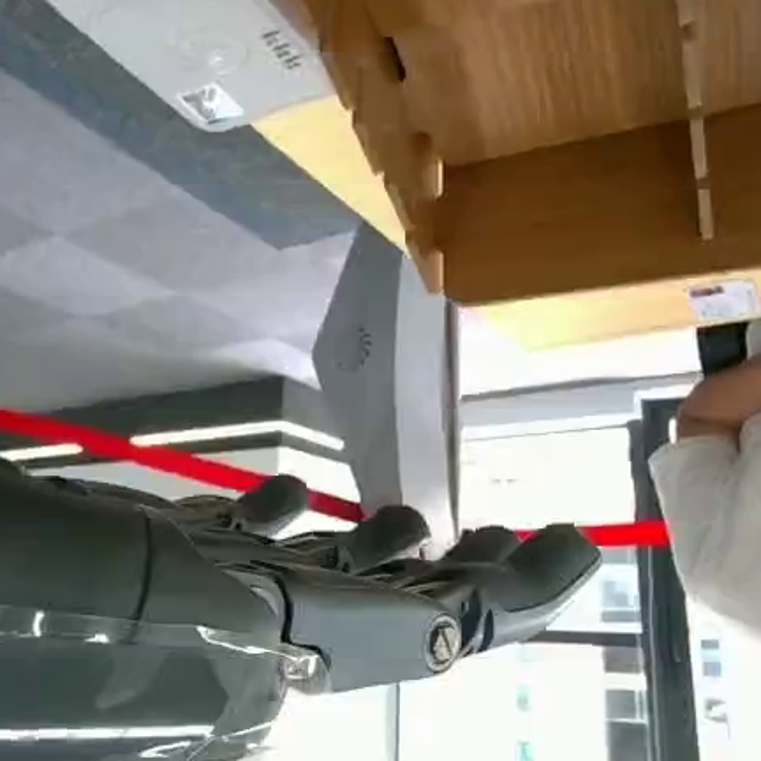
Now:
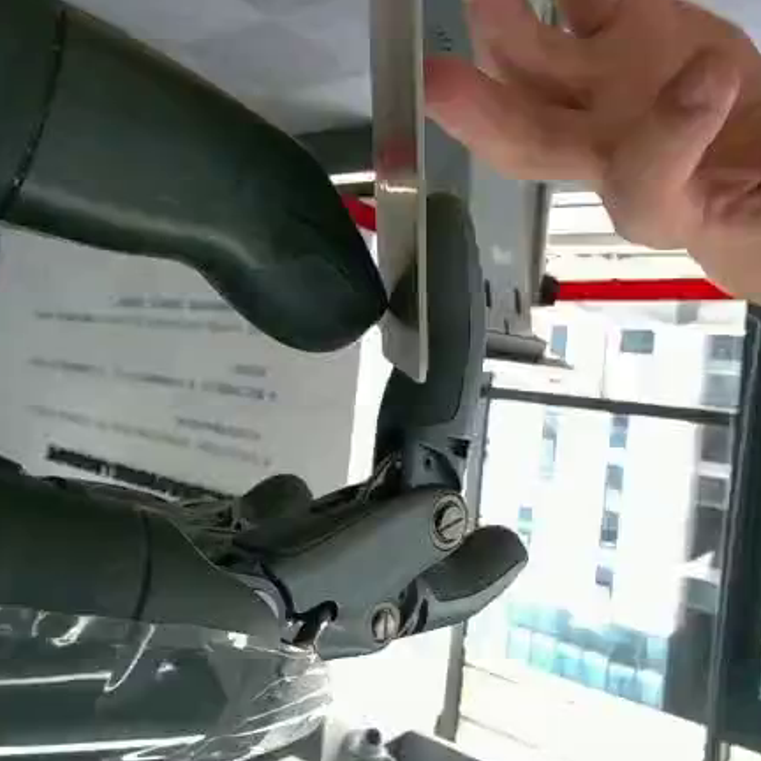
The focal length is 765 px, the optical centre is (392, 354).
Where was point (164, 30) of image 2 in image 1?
[76, 305]
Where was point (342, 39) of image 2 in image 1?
[248, 310]
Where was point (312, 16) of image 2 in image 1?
[222, 293]
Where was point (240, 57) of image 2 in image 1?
[148, 325]
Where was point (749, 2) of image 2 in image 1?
hidden
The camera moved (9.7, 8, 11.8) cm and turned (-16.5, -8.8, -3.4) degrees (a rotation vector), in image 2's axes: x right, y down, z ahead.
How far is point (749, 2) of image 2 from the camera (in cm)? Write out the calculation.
In image 1: hidden, so can't triangulate
Depth by eye ≈ 200.1 cm
